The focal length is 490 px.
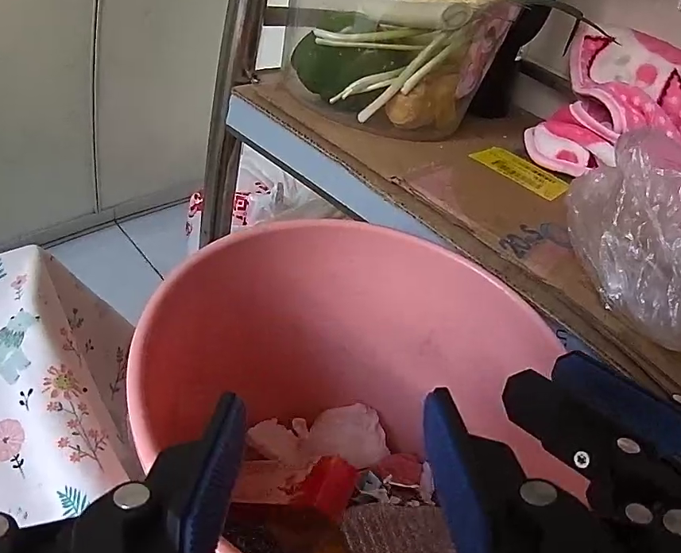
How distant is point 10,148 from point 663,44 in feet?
3.342

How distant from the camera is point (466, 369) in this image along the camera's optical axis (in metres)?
0.314

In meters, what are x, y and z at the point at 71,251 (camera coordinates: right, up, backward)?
(-0.570, 0.054, -0.927)

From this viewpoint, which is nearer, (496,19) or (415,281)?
(415,281)

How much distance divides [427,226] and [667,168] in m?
0.180

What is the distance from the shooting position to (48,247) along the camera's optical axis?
2.957ft

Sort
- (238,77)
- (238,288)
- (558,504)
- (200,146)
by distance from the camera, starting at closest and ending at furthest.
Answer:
(558,504) < (238,288) < (238,77) < (200,146)

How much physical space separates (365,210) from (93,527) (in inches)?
13.40

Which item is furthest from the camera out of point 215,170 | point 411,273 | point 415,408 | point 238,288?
point 215,170

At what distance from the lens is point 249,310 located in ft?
0.908

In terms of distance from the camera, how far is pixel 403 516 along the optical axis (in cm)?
28.3

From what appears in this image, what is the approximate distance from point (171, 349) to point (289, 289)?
0.096m

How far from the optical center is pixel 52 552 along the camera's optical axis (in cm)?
6.4

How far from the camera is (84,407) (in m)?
0.198

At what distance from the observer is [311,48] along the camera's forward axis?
388 millimetres

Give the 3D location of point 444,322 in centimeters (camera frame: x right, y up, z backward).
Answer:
(6.8, -3.0, -31.5)

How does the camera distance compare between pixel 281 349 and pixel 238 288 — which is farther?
pixel 281 349

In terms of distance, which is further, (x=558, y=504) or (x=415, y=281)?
(x=415, y=281)

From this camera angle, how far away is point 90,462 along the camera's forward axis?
17.4 centimetres

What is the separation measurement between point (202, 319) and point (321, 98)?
0.249 m

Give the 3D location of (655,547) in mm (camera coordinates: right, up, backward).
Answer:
(53, -45, -60)

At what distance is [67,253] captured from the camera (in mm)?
919

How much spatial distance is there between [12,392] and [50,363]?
2.5cm
